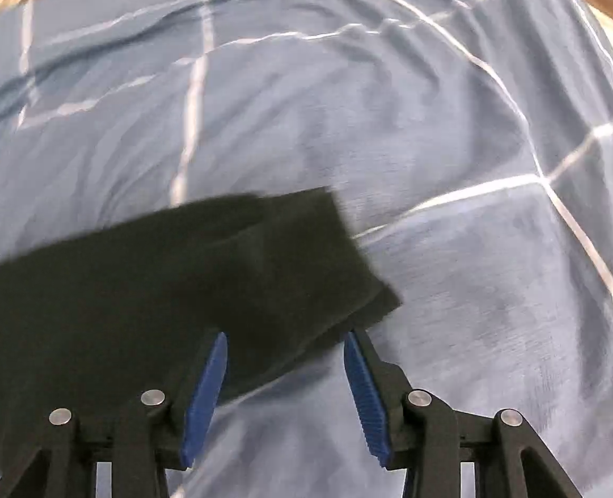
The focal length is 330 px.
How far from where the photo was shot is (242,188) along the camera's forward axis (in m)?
0.239

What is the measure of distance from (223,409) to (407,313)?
0.402 feet

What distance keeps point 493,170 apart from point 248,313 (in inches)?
8.56

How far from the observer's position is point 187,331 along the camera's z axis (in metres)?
0.147

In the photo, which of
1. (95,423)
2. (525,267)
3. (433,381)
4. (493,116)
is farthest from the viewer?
(493,116)

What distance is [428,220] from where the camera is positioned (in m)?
0.215

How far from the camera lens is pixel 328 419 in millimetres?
162

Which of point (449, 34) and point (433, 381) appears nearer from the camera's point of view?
point (433, 381)

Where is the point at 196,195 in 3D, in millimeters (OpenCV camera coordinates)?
(-83, -40, 235)

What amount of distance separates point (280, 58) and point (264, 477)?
14.50 inches

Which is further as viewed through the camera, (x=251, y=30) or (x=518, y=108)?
(x=251, y=30)

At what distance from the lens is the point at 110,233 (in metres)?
0.198

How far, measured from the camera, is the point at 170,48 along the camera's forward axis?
0.377m

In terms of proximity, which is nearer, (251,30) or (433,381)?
(433,381)

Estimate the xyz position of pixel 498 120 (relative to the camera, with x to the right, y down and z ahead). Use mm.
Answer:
(184, -120, 253)

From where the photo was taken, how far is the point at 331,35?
34.1cm

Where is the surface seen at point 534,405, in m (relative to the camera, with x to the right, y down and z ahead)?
(0.140, 0.094, 0.145)

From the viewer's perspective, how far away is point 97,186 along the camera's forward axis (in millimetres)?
228

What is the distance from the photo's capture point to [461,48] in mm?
311

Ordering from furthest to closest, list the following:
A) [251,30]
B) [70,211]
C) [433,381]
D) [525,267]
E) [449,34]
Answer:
[251,30]
[449,34]
[70,211]
[525,267]
[433,381]

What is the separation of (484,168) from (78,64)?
594 mm

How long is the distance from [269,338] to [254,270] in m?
0.032

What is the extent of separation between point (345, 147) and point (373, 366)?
198 mm
